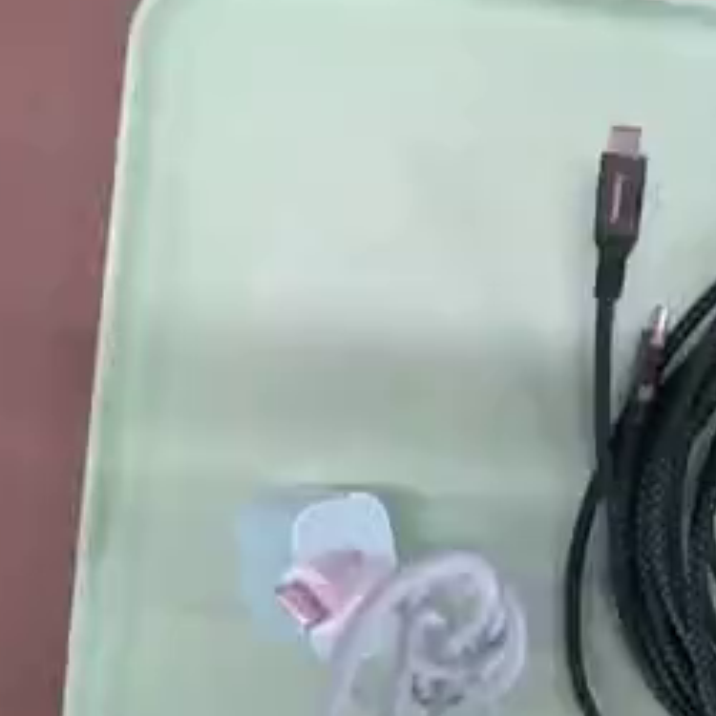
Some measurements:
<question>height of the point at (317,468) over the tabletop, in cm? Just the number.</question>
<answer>0.0</answer>
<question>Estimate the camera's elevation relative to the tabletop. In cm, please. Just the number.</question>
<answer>32.3</answer>
